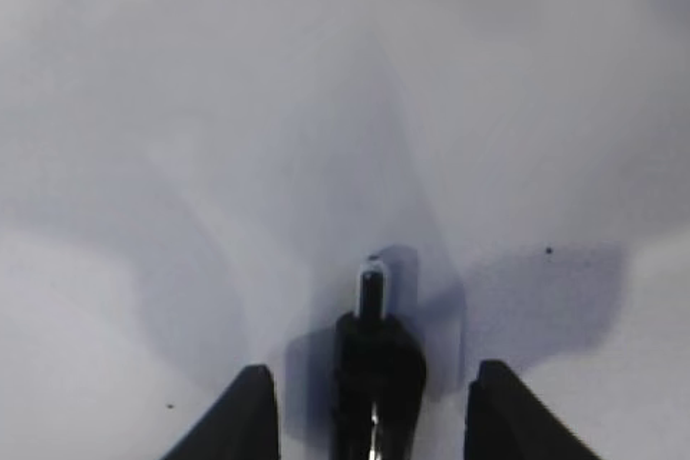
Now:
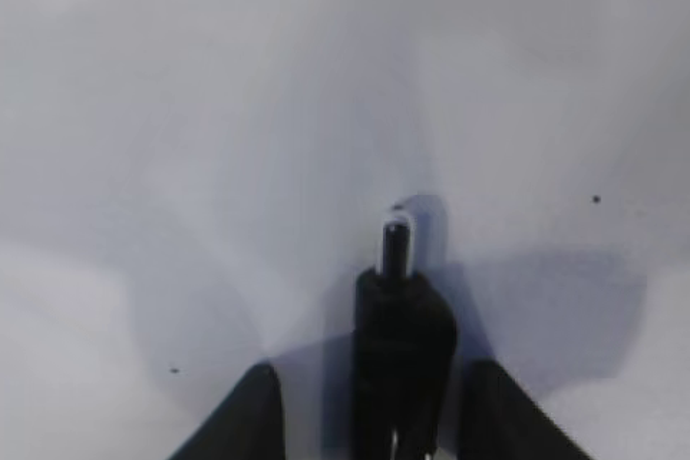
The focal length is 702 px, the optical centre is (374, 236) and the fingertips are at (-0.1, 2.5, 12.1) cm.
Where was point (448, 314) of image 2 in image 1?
[418, 353]
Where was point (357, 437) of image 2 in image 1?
out of view
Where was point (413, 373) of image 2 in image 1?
[388, 406]
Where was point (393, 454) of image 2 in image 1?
out of view
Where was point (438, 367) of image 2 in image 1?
[411, 398]
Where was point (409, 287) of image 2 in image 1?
[383, 331]
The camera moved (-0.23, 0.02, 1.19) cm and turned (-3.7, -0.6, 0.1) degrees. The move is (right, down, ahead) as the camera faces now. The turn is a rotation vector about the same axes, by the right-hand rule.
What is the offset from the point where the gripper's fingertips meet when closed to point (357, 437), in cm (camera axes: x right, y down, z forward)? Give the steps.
Match in image 1: out of view, so can't triangulate
Estimated depth ≈ 11.3 cm
Right of the camera = (x − centre x) × depth / focal length = (357 − 374) × 11.3 / 702 = -0.3 cm
Down from the camera = (y − centre y) × depth / focal length = (437 − 236) × 11.3 / 702 = 3.2 cm
Offset = (right, down, depth) − fingertips = (-0.3, 3.2, 11.3) − (-0.1, 2.5, 12.1) = (-0.2, 0.7, -0.8) cm
Between the fingers? yes
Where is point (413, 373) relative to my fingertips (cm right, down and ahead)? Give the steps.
Match in image 1: (388, 406)
Lens distortion: small
With the camera's turn undone = (388, 406) rotated by (3.7, 0.6, -0.1) degrees = (395, 359)
Shift in x = 395 − 413 = -18 px
Pixels from centre = 395 − 374 = 21 px
Depth = (focal length × move right − pixels from centre × move ahead) / shift = (702 × (-0.23) − 21 × 1.19) / (-18) = (-161.46 − 24.99) / (-18) = -186.45 / (-18) = 10.4 cm
Right of the camera = (x − centre x) × depth / focal length = (413 − 374) × 10.4 / 702 = 0.6 cm
Down from the camera = (y − centre y) × depth / focal length = (373 − 236) × 10.4 / 702 = 2.0 cm
Offset = (right, down, depth) − fingertips = (0.6, 2.0, 10.4) − (-0.1, 2.5, 12.1) = (0.7, -0.5, -1.7) cm
Between the fingers? maybe
